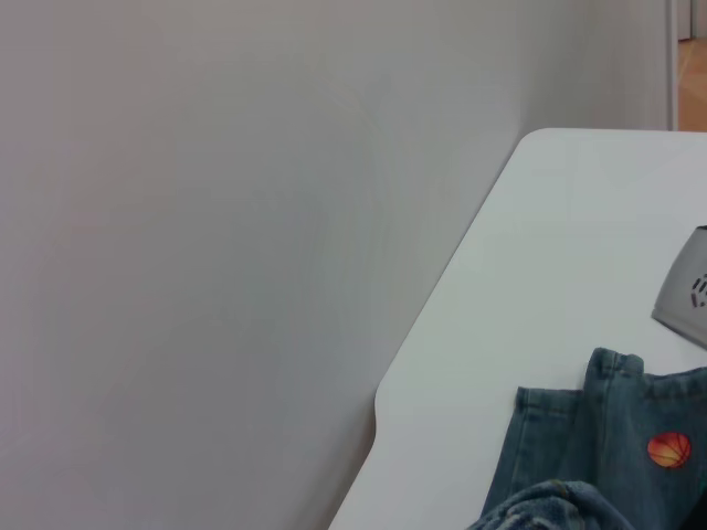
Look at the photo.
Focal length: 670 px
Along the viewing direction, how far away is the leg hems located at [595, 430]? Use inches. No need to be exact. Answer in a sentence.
The depth is 19 in.

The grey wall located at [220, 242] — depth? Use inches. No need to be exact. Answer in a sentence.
That's 16 in.

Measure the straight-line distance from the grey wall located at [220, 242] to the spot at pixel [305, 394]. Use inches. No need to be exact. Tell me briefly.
Roughly 6 in.

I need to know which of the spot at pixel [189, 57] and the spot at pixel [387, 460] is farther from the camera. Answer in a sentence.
The spot at pixel [387, 460], it's more distant.

